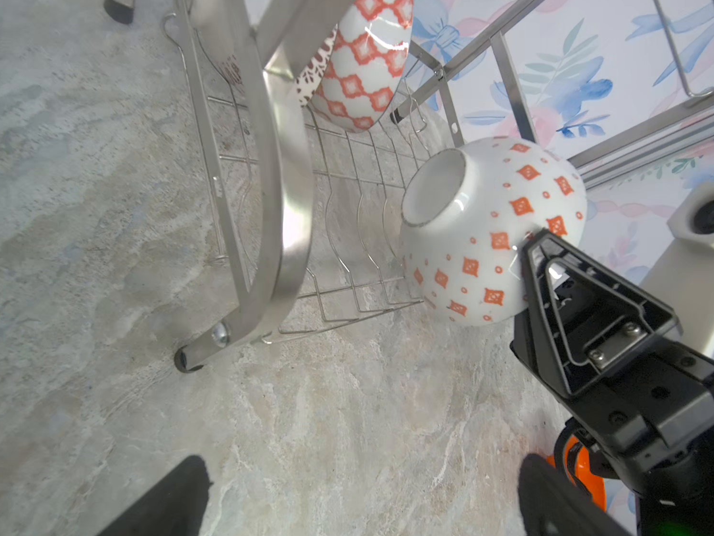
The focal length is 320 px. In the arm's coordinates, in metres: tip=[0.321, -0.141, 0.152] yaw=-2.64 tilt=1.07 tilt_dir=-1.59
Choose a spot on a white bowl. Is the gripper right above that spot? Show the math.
White bowl: pixel (491, 190)
Where the gripper would land: (199, 454)
Offset right in the picture: about 0.067 m
Offset up in the picture: about 0.115 m
Picture right, in the arm's axes = (cos(yaw), sin(yaw)) = (cos(-2.64), sin(-2.64)) = (-0.877, -0.481)
Picture up, in the arm's axes = (-sin(yaw), cos(yaw)) = (0.481, -0.877)
Move = offset right * picture right + offset up * picture up = 0.067 * (-0.877, -0.481) + 0.115 * (0.481, -0.877) = (-0.003, -0.133) m
Target = tip + move = (0.321, -0.141) + (-0.003, -0.133) = (0.318, -0.274) m
Distance to move = sqrt((-0.003)^2 + (-0.133)^2) = 0.133 m
Lined up (within 0.02 m)? 0.133 >= 0.02, so no
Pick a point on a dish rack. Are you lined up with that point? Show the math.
Dish rack: pixel (309, 184)
Where the gripper would land: (199, 454)
Offset right in the picture: about -0.031 m (as if seen from straight overhead; perspective puts the point's pixel right of the landing spot)
Offset up in the picture: about 0.075 m
Picture right, in the arm's axes = (cos(yaw), sin(yaw)) = (cos(-2.64), sin(-2.64)) = (-0.877, -0.481)
Picture up, in the arm's axes = (-sin(yaw), cos(yaw)) = (0.481, -0.877)
Move = offset right * picture right + offset up * picture up = -0.031 * (-0.877, -0.481) + 0.075 * (0.481, -0.877) = (0.063, -0.051) m
Target = tip + move = (0.321, -0.141) + (0.063, -0.051) = (0.384, -0.192) m
Distance to move = sqrt(0.063^2 + (-0.051)^2) = 0.081 m
Lined up (within 0.02 m)? 0.081 >= 0.02, so no
